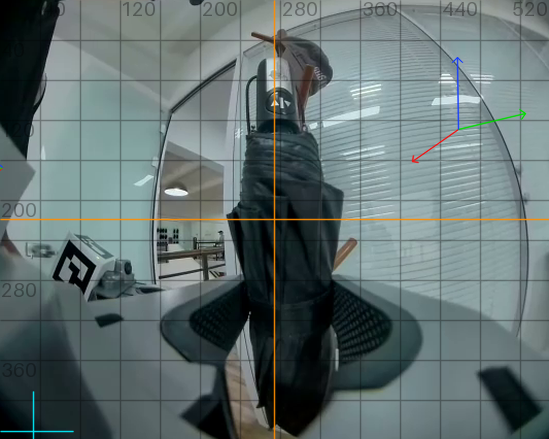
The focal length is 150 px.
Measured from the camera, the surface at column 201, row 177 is 367 cm away.
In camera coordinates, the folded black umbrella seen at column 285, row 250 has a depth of 9 cm.
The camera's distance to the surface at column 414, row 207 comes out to 33 cm.
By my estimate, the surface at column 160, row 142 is 114 cm from the camera.
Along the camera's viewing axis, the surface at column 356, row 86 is 41 cm out.
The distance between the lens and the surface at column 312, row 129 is 49 cm.
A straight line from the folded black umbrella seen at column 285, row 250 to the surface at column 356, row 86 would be 67 cm long.
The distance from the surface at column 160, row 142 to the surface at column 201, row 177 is 268 cm.
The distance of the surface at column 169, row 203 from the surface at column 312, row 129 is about 500 cm.
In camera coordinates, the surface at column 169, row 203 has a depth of 424 cm.
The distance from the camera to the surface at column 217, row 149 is 195 cm.
